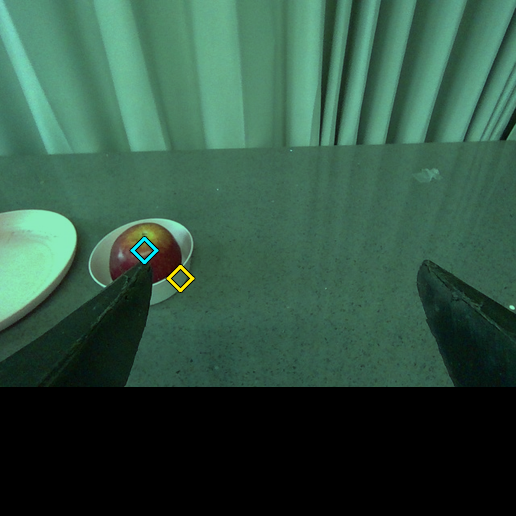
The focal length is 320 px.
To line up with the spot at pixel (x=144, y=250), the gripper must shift left.
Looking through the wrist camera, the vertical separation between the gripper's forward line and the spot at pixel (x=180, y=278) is 8 inches down.
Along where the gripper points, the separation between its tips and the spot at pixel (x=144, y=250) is 8 inches.
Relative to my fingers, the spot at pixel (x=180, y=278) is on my left.
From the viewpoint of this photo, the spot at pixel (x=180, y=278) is 15 inches away.
